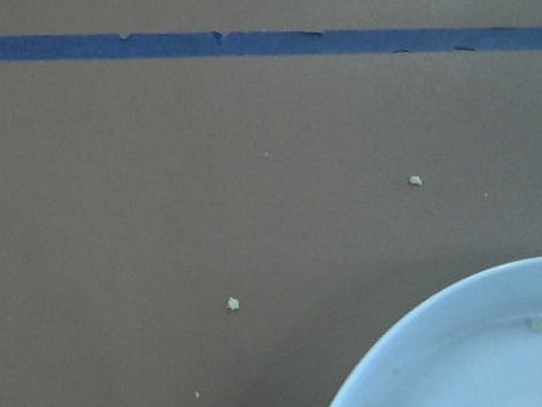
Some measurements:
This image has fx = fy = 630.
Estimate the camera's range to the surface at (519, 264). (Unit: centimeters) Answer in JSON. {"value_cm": 18.4}
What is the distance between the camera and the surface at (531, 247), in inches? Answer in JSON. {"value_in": 8.3}
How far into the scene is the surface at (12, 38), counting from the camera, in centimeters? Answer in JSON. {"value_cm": 20.5}
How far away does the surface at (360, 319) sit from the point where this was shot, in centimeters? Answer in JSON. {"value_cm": 19.2}
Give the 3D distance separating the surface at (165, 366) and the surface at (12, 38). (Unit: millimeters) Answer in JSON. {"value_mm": 118}
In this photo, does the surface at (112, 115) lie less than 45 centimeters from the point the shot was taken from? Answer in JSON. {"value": true}
